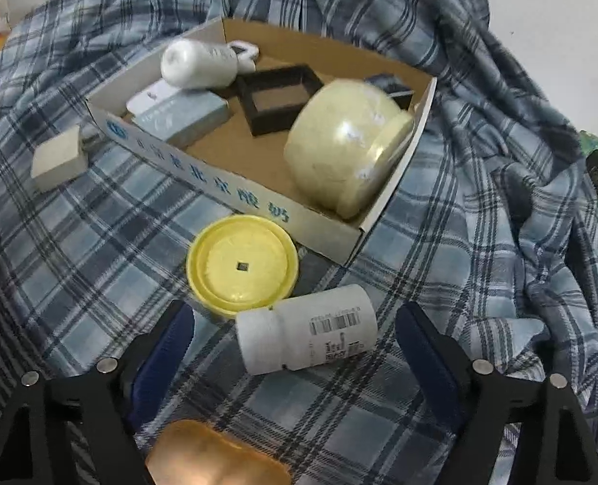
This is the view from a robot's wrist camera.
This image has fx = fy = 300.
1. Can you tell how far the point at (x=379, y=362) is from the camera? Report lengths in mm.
140
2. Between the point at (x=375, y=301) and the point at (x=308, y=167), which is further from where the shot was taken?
point at (x=375, y=301)
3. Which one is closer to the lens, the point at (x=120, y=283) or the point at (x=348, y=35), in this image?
point at (x=120, y=283)
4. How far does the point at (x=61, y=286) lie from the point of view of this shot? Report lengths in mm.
143
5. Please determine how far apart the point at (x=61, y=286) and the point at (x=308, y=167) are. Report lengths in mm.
165
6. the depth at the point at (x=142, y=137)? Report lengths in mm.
165
